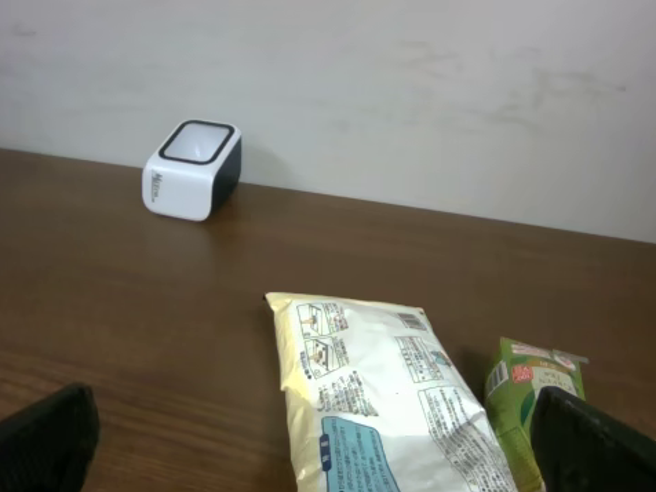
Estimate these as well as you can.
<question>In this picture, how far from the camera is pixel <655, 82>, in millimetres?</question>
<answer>It's 508 mm away.</answer>
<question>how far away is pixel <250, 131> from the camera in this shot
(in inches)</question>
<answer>24.1 in from the camera.</answer>
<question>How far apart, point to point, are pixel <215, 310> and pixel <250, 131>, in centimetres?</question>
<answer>Around 30.9 cm, point to point.</answer>
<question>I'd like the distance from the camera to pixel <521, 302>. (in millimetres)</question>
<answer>About 448 mm.</answer>
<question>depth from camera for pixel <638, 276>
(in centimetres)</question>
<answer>Estimated at 51.6 cm.</answer>
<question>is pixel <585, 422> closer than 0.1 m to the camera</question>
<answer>Yes.</answer>
